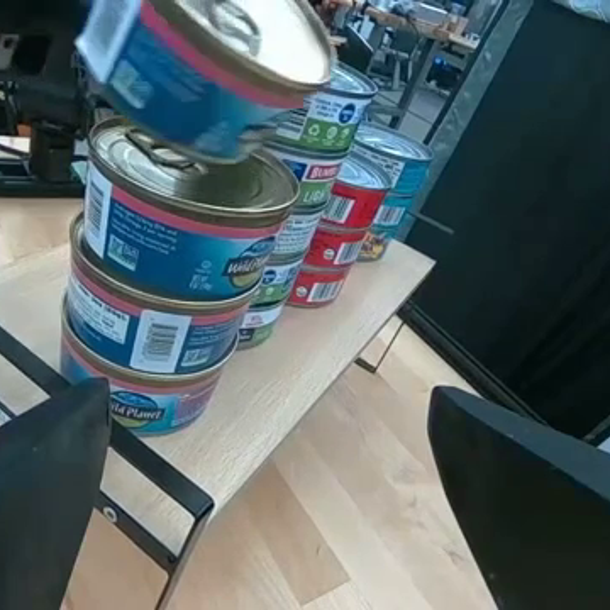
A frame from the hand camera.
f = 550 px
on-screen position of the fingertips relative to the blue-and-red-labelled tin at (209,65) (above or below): below
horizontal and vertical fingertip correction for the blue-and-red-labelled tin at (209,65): left: 0.6 inches / up: 2.6 inches
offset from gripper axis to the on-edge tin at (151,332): left: 1.6 inches / down: 1.2 inches
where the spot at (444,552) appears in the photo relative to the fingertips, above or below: below
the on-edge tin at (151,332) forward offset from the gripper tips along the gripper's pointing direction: 4.1 inches
